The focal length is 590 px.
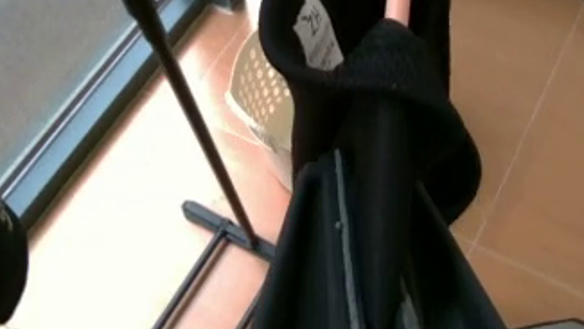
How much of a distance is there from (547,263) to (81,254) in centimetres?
110.9

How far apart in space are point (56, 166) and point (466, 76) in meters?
1.103

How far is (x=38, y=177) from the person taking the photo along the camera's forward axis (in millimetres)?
1522

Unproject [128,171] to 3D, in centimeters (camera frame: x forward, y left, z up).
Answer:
(155.9, 42.9, -2.1)

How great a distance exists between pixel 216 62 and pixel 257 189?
0.439 m

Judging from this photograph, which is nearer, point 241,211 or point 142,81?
point 241,211

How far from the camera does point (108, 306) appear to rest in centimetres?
138.5

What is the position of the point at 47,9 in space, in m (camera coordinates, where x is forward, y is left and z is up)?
(1.378, 0.558, 0.352)

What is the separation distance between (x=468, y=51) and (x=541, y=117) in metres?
0.283

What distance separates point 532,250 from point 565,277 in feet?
0.293

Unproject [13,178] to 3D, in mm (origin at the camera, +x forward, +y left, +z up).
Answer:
(1519, 711, -39)

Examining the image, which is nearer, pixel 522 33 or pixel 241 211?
pixel 241 211

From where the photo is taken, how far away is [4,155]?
1.482 metres

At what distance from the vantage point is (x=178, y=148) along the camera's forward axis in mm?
1577

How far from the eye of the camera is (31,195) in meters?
1.496

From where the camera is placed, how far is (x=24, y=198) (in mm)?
1492

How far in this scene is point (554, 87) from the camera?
4.943 ft

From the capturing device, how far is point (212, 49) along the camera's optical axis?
1.721 meters

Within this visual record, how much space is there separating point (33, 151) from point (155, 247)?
42.2cm

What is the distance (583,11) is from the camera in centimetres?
161.6
